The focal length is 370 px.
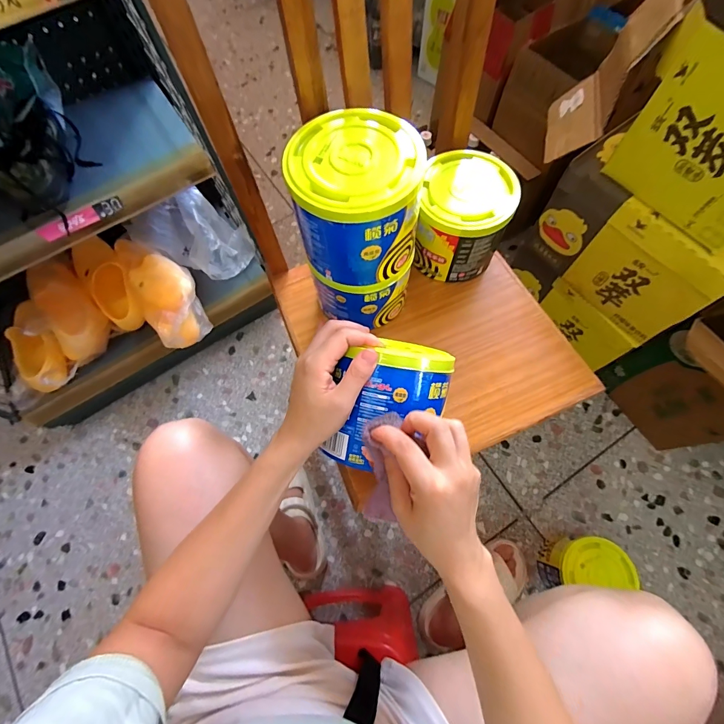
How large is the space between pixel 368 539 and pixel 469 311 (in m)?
0.558

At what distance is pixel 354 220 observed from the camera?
13.38 inches

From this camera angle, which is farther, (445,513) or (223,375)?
(223,375)

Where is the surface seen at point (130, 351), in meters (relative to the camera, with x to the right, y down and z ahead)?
(-0.520, -0.024, 0.831)

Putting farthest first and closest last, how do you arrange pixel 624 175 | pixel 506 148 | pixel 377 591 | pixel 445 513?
pixel 506 148, pixel 377 591, pixel 624 175, pixel 445 513

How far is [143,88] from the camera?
26.99 inches

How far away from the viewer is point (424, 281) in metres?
0.567

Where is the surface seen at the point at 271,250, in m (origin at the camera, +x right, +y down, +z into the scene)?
(-0.132, -0.162, 0.538)

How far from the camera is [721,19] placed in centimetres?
40.7

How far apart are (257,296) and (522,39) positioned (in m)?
0.808

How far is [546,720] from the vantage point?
0.948 feet

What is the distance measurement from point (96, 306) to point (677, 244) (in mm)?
1083

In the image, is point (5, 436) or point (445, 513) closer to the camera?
point (445, 513)

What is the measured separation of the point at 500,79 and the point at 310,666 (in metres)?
1.161

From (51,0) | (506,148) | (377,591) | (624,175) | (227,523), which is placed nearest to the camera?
(227,523)

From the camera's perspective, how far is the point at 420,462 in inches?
11.75

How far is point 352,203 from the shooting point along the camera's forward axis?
33.3 centimetres

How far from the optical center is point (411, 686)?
470 millimetres

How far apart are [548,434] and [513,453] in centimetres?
10.2

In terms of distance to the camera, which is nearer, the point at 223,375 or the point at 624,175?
the point at 624,175

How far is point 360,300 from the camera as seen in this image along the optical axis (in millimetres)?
465

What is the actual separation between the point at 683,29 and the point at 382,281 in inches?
18.80

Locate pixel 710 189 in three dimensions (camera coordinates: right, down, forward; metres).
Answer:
(0.472, -0.233, 0.501)
